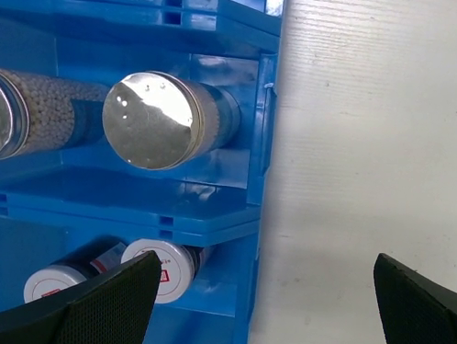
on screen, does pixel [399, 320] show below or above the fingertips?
below

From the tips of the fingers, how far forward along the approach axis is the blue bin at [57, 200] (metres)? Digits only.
0.104

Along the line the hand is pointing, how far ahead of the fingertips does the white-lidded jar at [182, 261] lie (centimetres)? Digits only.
7.9

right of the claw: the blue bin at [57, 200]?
no

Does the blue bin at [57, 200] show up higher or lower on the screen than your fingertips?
higher

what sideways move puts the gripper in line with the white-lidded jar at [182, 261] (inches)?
3.0 left

